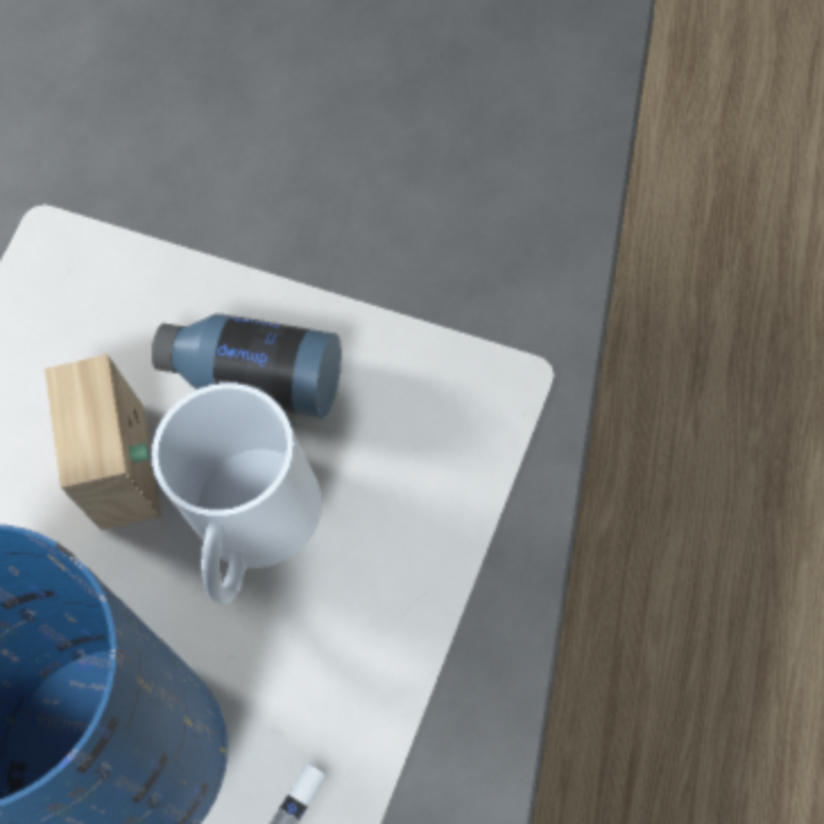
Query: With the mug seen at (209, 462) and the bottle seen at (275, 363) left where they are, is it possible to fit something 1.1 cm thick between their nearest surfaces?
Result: yes
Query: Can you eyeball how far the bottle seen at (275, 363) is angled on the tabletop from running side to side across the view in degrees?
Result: 13 degrees
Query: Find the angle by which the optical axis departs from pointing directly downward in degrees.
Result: 24 degrees
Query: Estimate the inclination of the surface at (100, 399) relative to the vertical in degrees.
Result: 88 degrees
